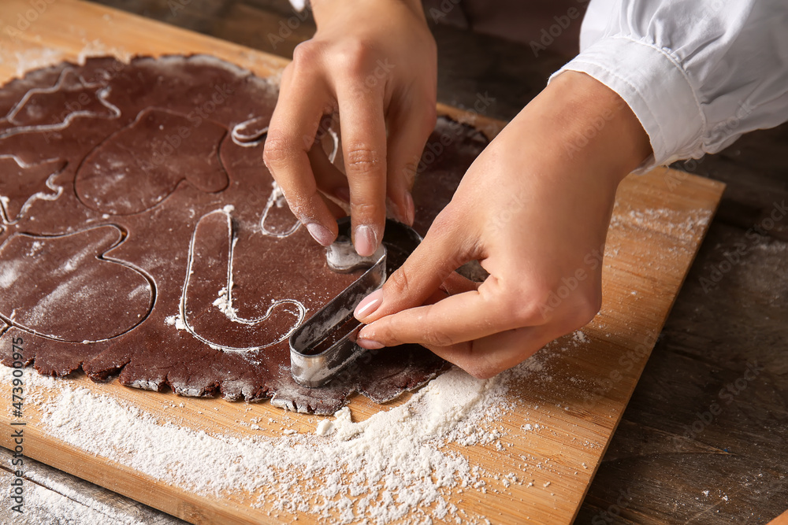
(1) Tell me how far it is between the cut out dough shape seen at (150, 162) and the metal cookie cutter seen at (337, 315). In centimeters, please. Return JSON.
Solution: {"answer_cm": 16.5}
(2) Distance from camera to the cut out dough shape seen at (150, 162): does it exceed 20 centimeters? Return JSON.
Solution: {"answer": true}
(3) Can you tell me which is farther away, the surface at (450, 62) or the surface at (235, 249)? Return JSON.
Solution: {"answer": "surface at (450, 62)"}
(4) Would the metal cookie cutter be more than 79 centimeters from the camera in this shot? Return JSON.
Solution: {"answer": false}
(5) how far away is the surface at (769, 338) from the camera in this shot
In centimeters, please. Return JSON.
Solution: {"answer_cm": 47.7}
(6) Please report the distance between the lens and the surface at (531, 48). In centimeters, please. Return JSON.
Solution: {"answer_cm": 66.2}
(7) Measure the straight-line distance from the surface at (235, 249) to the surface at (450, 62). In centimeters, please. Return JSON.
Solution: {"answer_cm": 23.8}
